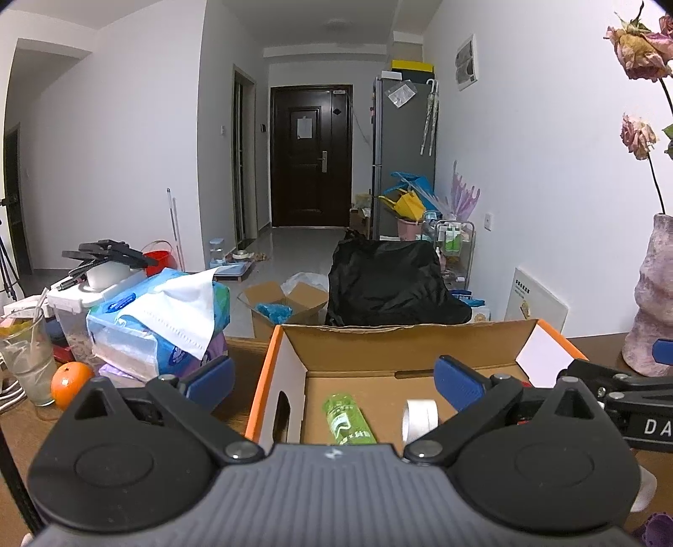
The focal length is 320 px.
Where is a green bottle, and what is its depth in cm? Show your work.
Position in the image: (347, 419)
Edge pixels: (329, 432), (363, 414)
Size in the image = √((363 - 329)² + (432 - 414)²) = 38 px
Actual size ≈ 3.3 cm
Depth = focal length · actual size / size in the image = 320 · 3.3 / 38 = 27.8 cm
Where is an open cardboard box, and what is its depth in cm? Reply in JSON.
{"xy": [404, 345], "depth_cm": 34.9}
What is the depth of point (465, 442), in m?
0.061
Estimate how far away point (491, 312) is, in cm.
152.5
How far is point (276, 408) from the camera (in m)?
0.243
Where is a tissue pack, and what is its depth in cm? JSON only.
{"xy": [160, 324], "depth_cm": 24.4}
